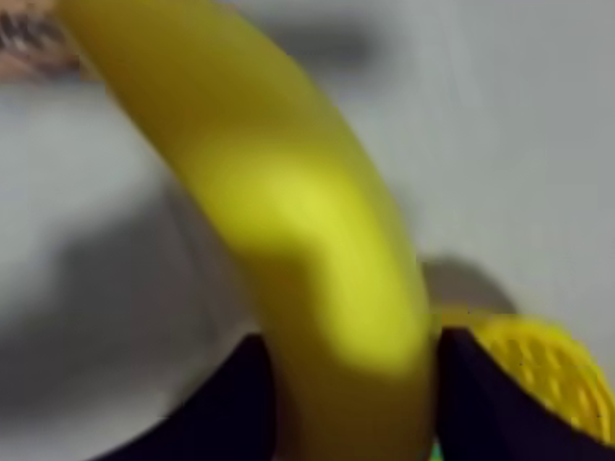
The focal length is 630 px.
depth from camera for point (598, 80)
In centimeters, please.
About 34.7 cm
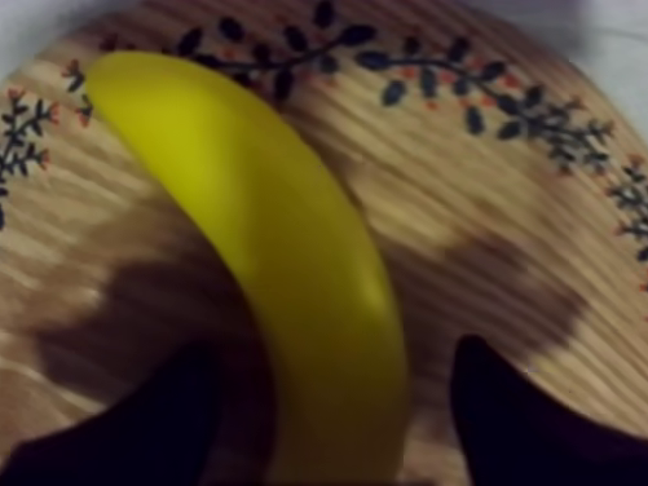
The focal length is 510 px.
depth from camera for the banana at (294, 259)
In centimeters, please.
About 9.6 cm
